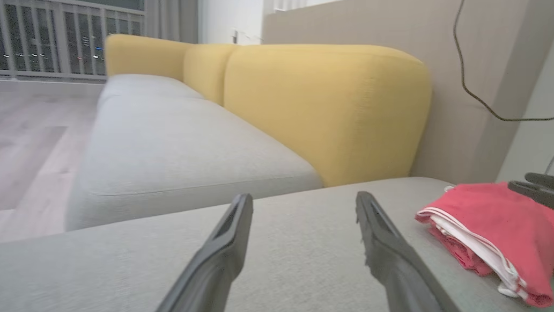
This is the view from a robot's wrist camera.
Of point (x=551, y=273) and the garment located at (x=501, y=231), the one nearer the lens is point (x=551, y=273).
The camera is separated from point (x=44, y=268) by 270 millimeters.
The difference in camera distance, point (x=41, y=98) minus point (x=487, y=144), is 1741 millimeters.
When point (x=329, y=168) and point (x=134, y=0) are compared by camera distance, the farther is point (x=134, y=0).
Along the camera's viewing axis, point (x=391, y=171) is 743 millimeters out.
